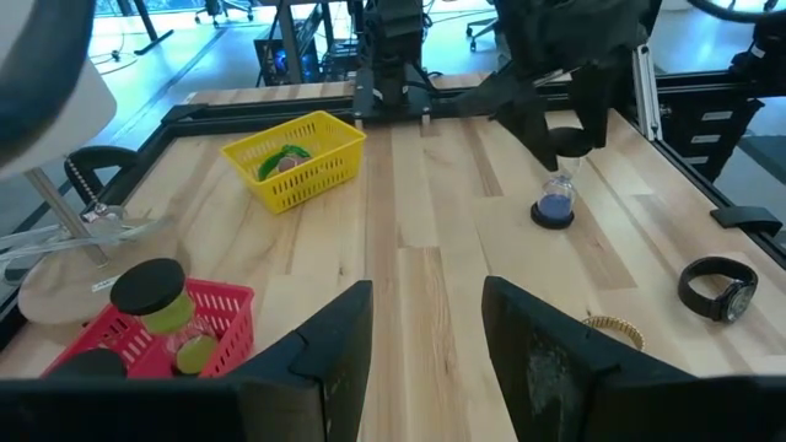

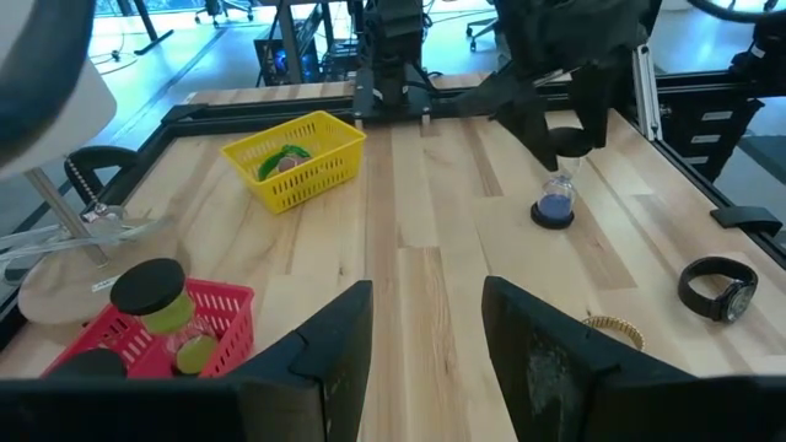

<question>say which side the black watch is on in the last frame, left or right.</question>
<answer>Right</answer>
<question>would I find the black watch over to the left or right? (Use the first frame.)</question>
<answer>Right</answer>
